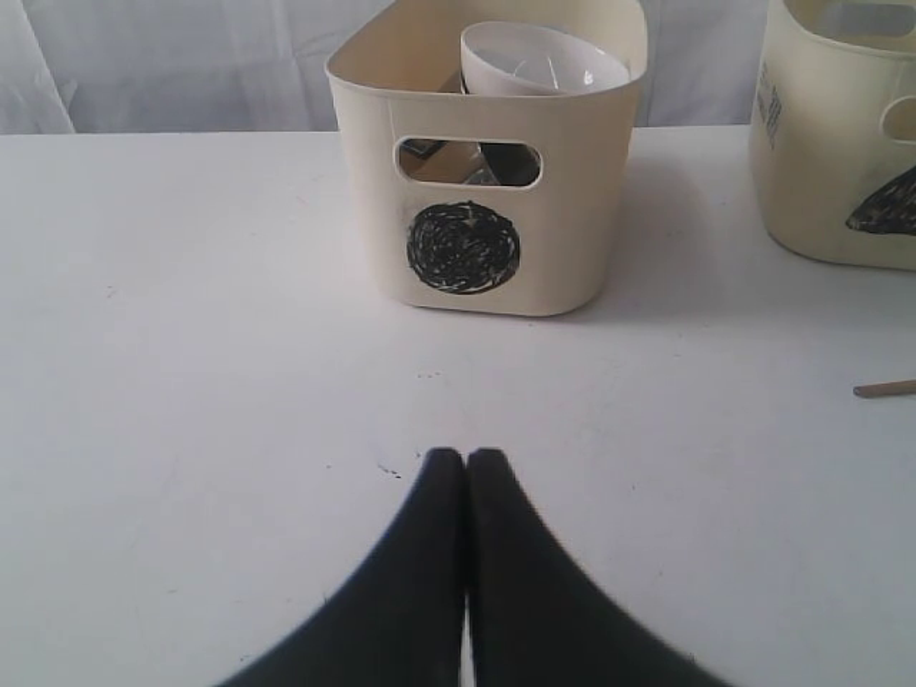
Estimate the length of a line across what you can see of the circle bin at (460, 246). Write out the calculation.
Actual size ≈ 15.4 cm
Edges: (347, 158), (626, 158)
Apparent size = 626 − 347 = 279 px
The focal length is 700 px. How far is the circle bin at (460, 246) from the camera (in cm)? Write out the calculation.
Distance = focal length × actual size / apparent size = 700 × 15.4 / 279 = 38.6 cm
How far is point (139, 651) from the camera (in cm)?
26.5
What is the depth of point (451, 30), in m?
0.553
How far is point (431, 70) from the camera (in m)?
0.553
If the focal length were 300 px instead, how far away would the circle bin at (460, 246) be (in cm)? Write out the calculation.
Distance = focal length × actual size / apparent size = 300 × 15.4 / 279 = 16.6 cm
